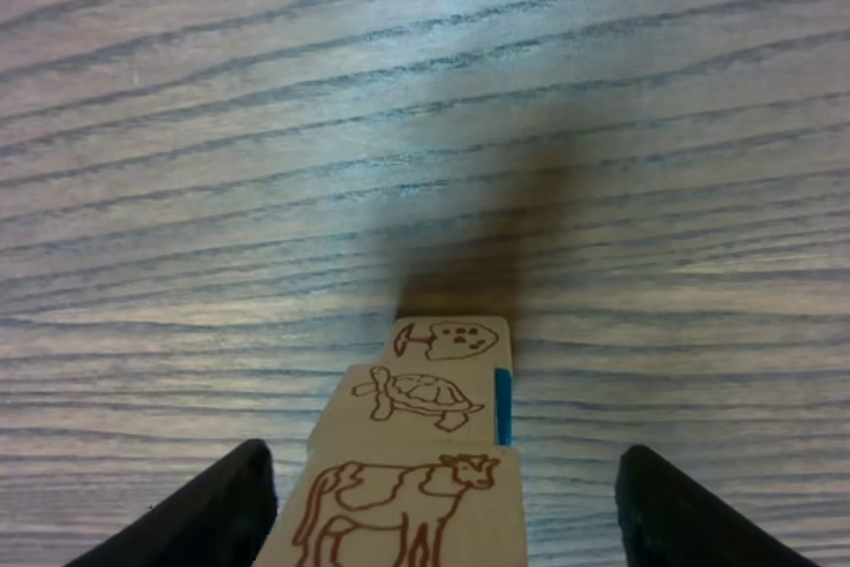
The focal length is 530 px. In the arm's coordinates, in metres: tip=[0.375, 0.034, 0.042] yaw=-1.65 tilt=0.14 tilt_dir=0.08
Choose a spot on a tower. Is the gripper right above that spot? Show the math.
Tower: pixel (429, 394)
Going straight down, the gripper lands at: (462, 357)
Error right in the image ≈ -0.006 m
Error up in the image ≈ 0.012 m (measured in the arm's xy plane; from this camera angle, the point appears below the landing spot)
Image right, in the arm's axes = (cos(yaw), sin(yaw)) = (cos(-1.65), sin(-1.65)) = (-0.079, -0.997)
Image up, in the arm's axes = (-sin(yaw), cos(yaw)) = (0.997, -0.079)
Move = error right · image right + error up · image up = -0.006 · (-0.079, -0.997) + 0.012 · (0.997, -0.079) = (0.012, 0.005) m
Target = tip + move = (0.375, 0.034) + (0.012, 0.005) = (0.387, 0.039) m
Distance to move = √(0.012² + 0.005²) = 0.013 m
Lined up (within 0.02 m)? 0.013 < 0.02, so yes
